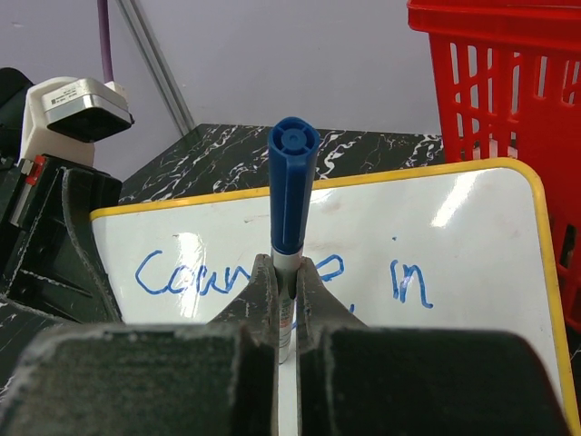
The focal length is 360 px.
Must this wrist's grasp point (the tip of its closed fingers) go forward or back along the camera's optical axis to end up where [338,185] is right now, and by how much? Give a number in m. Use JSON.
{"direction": "forward", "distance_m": 0.065}

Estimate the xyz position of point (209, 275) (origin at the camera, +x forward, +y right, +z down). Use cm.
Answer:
(22.8, -5.4, 3.4)

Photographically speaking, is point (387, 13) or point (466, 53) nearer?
point (466, 53)

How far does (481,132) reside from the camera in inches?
9.72

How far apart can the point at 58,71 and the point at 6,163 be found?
0.44 metres

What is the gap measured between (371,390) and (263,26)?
633 mm

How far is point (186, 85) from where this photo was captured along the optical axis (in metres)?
0.75

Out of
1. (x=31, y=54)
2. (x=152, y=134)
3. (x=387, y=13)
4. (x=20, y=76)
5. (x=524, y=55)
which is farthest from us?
(x=152, y=134)

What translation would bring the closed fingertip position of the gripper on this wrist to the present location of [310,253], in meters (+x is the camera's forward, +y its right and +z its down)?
(0.064, 0.011, 0.000)

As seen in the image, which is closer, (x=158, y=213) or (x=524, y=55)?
(x=524, y=55)

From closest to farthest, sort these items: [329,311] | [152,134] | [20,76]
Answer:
[329,311] < [20,76] < [152,134]

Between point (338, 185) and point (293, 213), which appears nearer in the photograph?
point (293, 213)

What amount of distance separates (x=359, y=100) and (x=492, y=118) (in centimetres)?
36.7

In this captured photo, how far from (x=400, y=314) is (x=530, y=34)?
0.16m

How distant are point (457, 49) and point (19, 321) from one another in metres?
0.55

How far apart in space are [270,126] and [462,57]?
51.4 cm

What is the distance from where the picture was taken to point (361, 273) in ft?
0.67

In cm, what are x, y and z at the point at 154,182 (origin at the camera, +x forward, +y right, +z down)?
(64.1, -25.2, -7.2)

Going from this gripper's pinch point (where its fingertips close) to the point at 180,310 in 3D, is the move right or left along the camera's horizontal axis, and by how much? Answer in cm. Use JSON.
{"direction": "left", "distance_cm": 7.2}

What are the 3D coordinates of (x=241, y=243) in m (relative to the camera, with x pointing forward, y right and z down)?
(0.224, -0.033, 0.014)

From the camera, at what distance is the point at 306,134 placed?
0.08 m

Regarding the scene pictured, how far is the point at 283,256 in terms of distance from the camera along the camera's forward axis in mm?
115

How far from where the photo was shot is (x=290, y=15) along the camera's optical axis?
0.54 metres

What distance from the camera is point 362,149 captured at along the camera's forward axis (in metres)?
0.56

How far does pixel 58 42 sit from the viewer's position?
1.901ft

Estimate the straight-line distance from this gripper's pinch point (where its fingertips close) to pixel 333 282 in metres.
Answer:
0.07

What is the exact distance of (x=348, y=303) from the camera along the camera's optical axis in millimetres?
205
